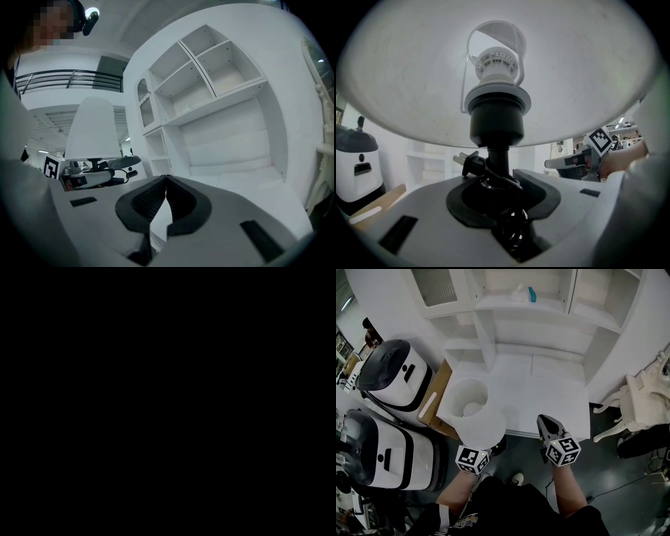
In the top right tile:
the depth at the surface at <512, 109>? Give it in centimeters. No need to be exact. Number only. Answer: 9
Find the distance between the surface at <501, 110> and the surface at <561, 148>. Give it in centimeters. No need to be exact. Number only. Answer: 178
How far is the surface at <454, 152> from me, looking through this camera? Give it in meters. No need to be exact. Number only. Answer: 0.61
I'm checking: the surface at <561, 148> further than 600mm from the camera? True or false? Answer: True
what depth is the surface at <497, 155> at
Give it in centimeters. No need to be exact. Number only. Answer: 9
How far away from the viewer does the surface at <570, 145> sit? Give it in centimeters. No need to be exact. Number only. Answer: 161
